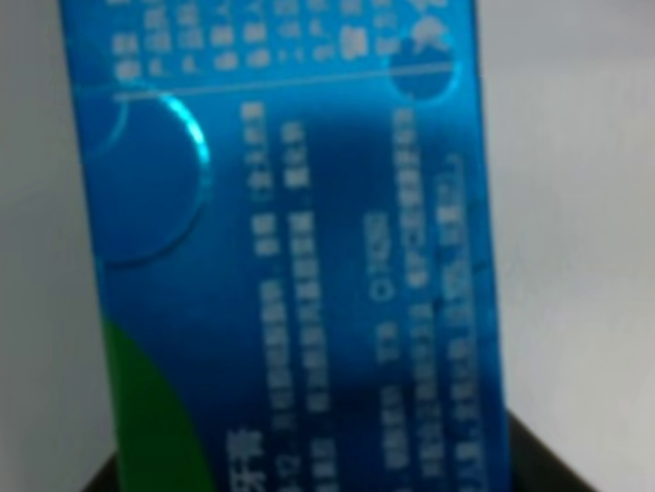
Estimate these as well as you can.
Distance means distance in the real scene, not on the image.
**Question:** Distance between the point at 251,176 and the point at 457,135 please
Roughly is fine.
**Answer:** 20 millimetres

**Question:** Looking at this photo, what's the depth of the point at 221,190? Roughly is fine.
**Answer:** 81 millimetres

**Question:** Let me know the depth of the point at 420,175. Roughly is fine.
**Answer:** 82 millimetres

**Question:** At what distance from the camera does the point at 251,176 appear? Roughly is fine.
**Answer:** 81 millimetres

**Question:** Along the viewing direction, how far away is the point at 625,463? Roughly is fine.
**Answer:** 181 millimetres

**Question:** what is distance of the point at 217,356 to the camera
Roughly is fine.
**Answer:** 82 millimetres

